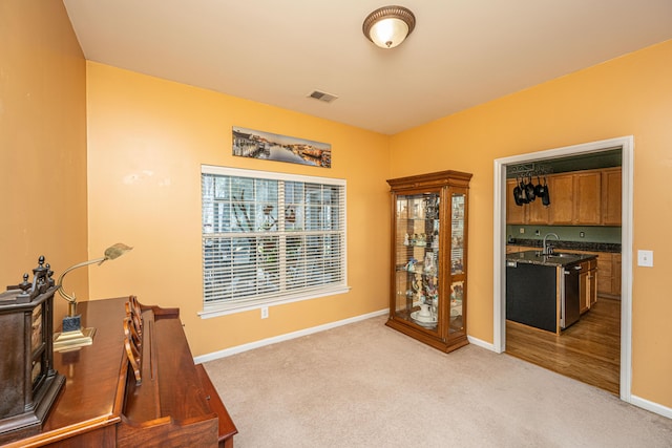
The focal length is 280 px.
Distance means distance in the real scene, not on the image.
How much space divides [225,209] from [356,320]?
7.83ft

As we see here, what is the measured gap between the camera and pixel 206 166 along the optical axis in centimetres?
295

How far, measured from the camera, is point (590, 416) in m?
2.12

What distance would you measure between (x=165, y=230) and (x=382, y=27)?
8.37ft

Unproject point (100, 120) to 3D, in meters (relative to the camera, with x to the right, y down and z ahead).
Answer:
(-2.04, -0.90, 2.44)

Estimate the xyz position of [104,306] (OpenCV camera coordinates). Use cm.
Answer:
(-148, 53, 181)

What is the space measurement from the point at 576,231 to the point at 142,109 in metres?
7.58

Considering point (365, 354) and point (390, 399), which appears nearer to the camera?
point (390, 399)

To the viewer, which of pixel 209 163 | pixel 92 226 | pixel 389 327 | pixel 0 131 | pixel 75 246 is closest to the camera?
pixel 0 131

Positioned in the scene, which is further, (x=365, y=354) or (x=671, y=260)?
(x=365, y=354)

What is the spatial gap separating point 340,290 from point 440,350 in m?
1.43

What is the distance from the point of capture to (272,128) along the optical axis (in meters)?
3.34

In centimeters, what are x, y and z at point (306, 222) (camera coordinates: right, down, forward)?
(-39, -1, 366)

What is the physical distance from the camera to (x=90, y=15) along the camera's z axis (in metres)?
1.90

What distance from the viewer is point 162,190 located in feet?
8.95

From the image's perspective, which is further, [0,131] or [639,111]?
[639,111]

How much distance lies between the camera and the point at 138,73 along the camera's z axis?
2.61m

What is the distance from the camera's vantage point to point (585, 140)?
250 centimetres

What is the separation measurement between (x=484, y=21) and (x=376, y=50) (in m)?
0.77

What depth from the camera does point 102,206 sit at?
8.06 feet

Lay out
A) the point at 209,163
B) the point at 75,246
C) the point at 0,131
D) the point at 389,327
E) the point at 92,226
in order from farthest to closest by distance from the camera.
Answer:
the point at 389,327 → the point at 209,163 → the point at 92,226 → the point at 75,246 → the point at 0,131

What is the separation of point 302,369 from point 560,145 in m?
3.27

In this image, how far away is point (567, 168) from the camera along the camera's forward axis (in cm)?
577
